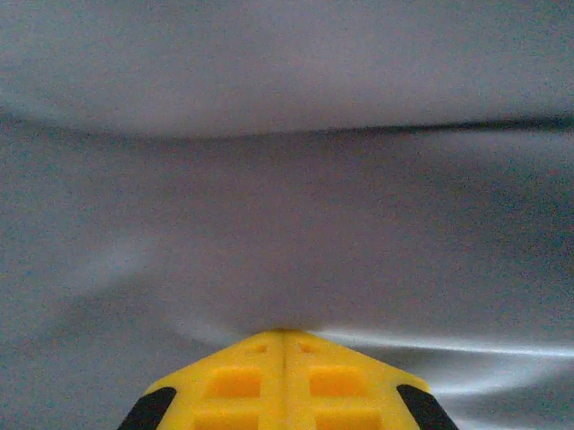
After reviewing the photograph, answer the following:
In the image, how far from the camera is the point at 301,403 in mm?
58

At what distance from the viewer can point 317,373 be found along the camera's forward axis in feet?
0.230

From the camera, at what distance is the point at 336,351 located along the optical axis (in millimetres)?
76

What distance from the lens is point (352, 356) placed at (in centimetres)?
7.3

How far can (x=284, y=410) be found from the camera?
0.186ft

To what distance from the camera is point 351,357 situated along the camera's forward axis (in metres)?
0.073

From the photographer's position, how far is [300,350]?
77 millimetres

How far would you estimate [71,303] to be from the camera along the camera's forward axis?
0.095m

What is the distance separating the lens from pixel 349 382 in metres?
0.070

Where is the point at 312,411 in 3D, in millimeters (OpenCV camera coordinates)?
(5, 31, 56)

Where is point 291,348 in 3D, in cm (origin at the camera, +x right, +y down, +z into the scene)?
(0.2, 2.9, 7.8)
